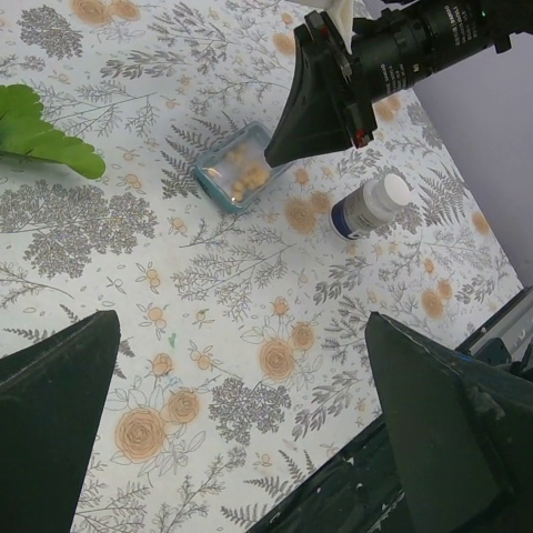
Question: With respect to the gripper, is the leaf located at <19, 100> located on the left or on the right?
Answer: left

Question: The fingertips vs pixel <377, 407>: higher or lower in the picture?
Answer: higher

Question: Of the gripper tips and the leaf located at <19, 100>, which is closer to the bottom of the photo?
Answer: the gripper tips

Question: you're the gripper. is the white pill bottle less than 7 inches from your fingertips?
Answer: no

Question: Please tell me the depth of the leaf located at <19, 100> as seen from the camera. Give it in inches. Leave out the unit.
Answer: 14.7

